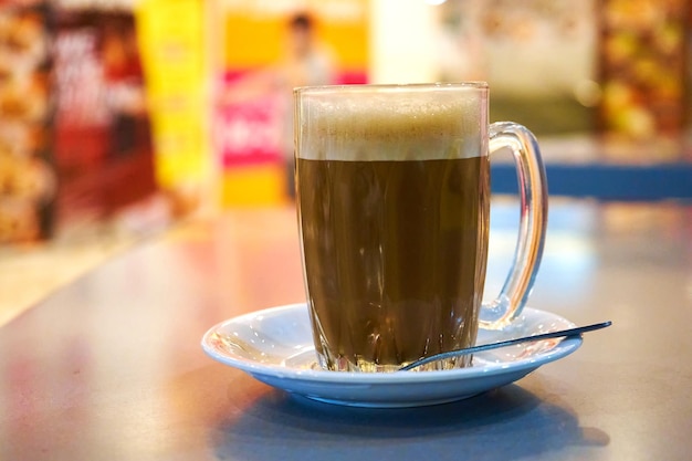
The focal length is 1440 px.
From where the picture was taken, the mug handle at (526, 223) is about 25.0 inches away.
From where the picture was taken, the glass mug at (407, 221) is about 23.5 inches away.
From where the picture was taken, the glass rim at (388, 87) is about 23.1 inches away.
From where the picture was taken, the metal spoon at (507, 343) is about 22.4 inches away.
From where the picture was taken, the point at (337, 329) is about 24.2 inches away.
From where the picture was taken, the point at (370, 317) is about 23.8 inches away.
